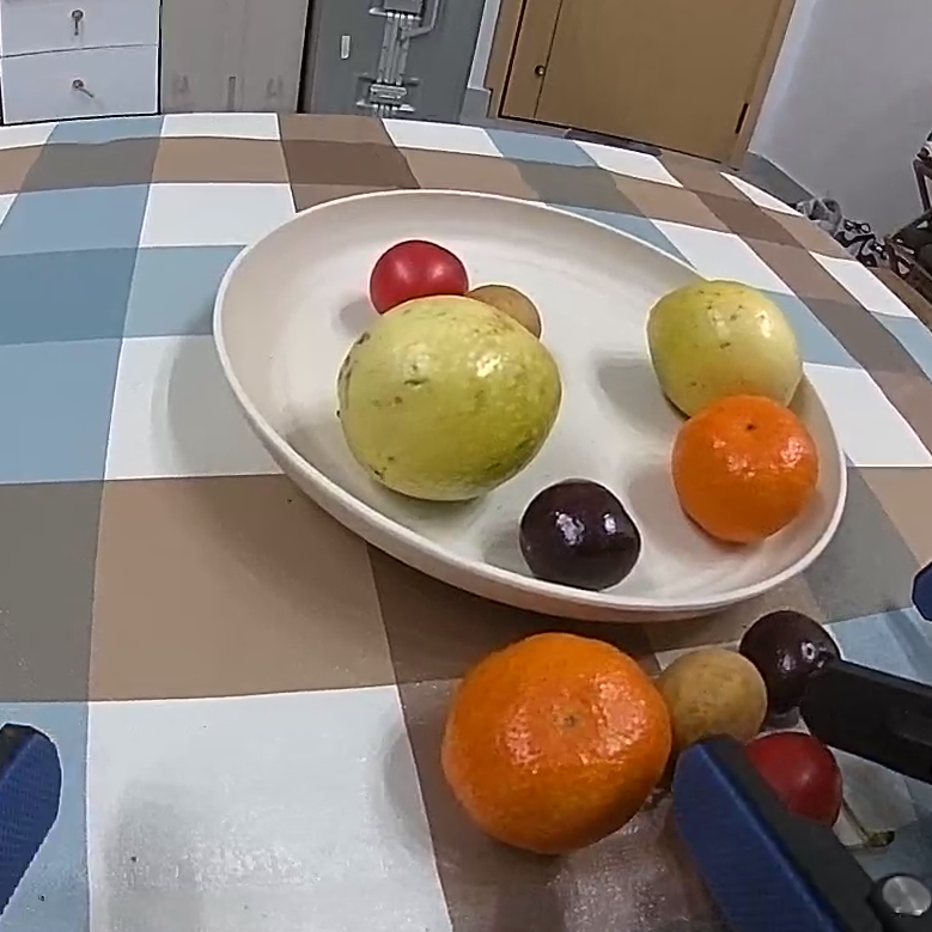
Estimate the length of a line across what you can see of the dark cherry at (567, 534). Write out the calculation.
Physical size ~ 2.8 cm
Endpoints: (519, 534), (639, 534)
Apparent size = 639 - 519 = 120 px
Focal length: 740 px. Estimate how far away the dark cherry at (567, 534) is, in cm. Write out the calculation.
Distance from the camera = focal length * physical size / apparent size = 740 * 2.8 / 120 = 17.3 cm
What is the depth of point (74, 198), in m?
0.288
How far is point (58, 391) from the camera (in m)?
0.199
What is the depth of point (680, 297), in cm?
21.1
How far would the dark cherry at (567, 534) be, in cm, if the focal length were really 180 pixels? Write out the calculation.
Distance from the camera = focal length * physical size / apparent size = 180 * 2.8 / 120 = 4.2 cm
